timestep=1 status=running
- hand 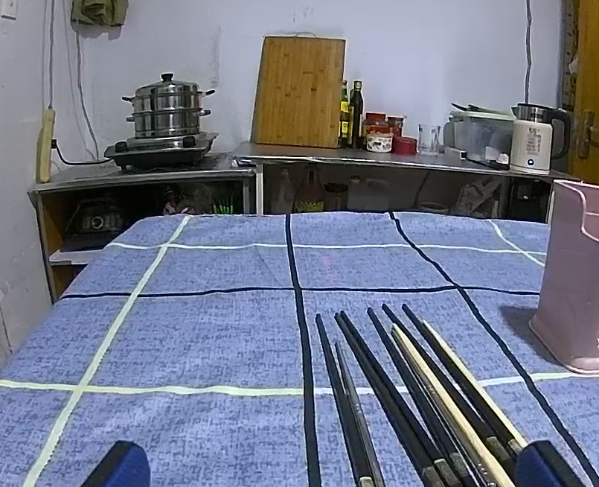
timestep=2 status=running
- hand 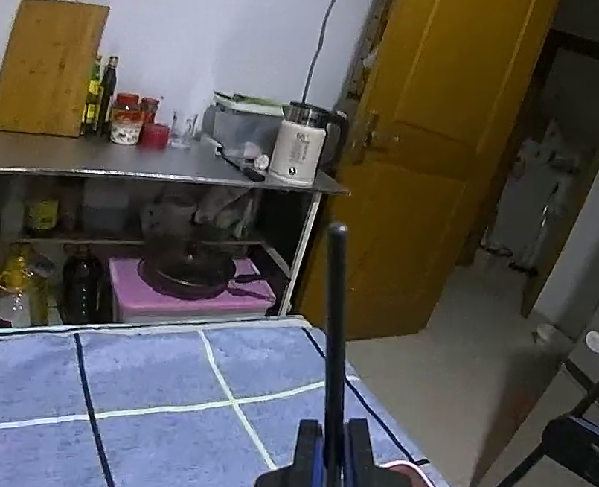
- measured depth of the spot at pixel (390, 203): 1.73m
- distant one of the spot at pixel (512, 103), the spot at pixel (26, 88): the spot at pixel (512, 103)
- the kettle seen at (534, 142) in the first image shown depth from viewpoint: 1.36m
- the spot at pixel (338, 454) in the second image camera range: 0.11m
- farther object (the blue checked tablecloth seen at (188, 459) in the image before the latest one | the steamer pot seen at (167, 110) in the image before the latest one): the steamer pot
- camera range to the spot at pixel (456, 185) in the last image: 1.88m
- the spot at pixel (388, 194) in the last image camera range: 1.71m
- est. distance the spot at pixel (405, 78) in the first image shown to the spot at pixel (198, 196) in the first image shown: 0.95m
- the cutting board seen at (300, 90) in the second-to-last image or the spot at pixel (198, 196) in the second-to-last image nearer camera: the spot at pixel (198, 196) in the second-to-last image
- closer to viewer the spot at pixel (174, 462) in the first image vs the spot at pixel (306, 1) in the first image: the spot at pixel (174, 462) in the first image
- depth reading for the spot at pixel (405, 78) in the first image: 1.73m
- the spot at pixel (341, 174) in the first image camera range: 1.72m
